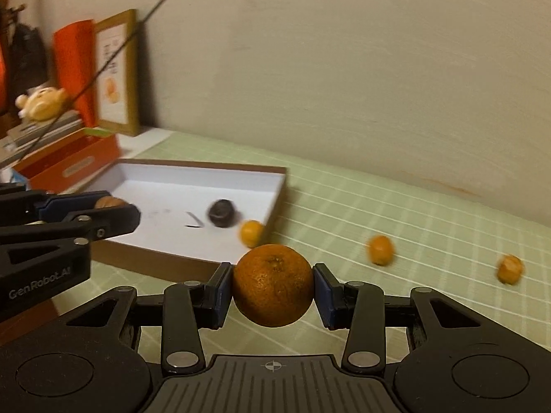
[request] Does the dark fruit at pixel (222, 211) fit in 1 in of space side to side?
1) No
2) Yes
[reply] 1
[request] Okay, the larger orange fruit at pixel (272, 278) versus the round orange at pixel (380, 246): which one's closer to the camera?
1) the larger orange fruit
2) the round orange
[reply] 1
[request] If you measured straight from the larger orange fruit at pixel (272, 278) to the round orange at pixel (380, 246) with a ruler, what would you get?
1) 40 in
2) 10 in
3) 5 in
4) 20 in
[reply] 2
